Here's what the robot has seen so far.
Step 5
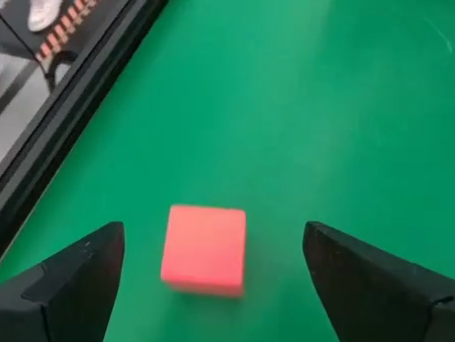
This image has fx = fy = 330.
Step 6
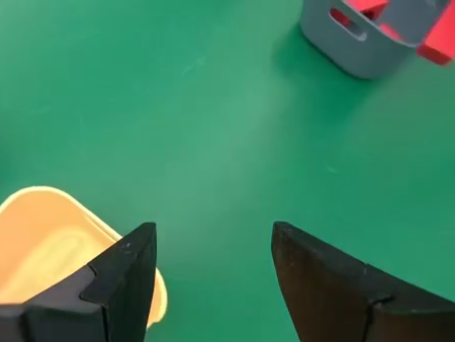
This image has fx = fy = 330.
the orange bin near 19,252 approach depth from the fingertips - 16.3 cm
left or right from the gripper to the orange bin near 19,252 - Left
